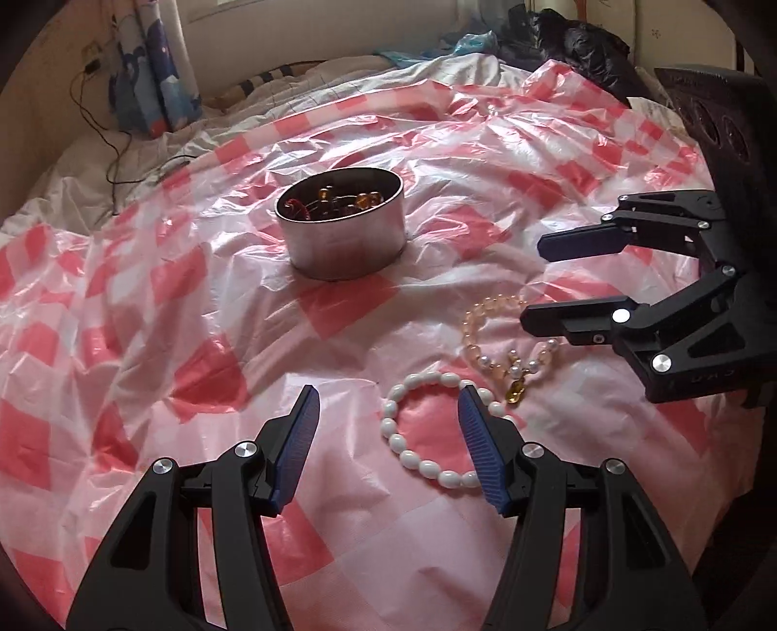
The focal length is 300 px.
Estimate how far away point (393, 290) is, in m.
0.19
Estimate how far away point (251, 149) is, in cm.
41.1
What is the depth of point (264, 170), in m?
0.34
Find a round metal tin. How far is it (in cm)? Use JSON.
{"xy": [343, 237], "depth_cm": 18.7}
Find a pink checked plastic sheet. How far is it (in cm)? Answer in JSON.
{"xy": [170, 311], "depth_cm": 18.7}
